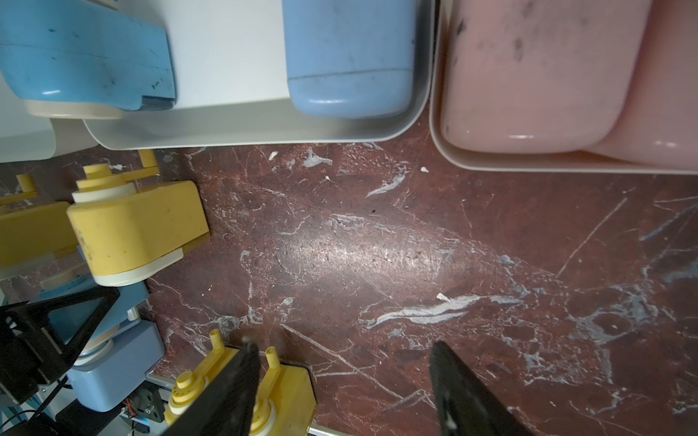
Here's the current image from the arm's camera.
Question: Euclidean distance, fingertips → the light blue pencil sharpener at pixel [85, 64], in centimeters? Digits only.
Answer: 22.1

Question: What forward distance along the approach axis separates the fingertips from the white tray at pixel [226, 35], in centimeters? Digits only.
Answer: 15.9

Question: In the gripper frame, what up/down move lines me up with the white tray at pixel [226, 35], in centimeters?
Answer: up 11.8

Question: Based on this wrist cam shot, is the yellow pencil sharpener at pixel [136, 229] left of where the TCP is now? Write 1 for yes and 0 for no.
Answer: 1

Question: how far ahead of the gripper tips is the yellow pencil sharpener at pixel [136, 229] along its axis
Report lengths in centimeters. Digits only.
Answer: 10.0

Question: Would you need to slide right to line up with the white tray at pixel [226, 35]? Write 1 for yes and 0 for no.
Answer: 0

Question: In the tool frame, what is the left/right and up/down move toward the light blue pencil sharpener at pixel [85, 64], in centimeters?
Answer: left 16.3; up 9.8

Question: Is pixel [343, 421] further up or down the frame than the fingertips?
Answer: down

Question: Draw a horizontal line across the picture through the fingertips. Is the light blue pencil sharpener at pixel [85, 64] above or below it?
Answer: above

